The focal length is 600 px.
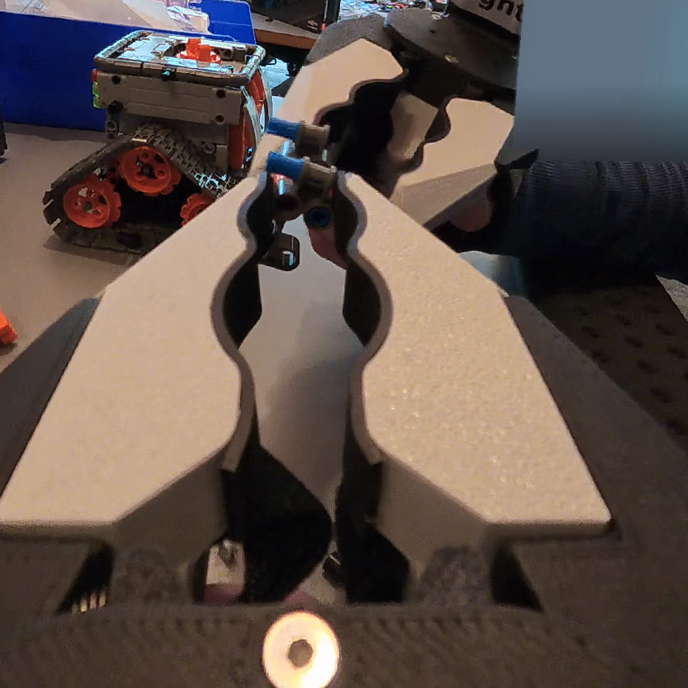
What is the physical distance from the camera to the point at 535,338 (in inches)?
3.53

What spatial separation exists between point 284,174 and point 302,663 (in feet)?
0.331

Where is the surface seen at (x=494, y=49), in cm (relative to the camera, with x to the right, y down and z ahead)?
(6.6, -13.0, 24.6)

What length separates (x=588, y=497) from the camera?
0.234 ft

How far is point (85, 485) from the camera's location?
0.069 meters

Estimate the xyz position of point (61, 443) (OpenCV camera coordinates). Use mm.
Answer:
(-34, 11, 72)

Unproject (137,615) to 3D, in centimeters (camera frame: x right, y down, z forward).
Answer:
(-1.8, 2.3, 5.5)

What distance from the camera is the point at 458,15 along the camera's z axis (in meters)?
0.256

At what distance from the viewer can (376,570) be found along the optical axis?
23.4cm

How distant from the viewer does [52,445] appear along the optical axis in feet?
0.236

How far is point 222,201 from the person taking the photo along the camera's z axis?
4.53 inches

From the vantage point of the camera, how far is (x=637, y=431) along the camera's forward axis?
7.8cm

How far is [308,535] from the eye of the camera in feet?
0.542
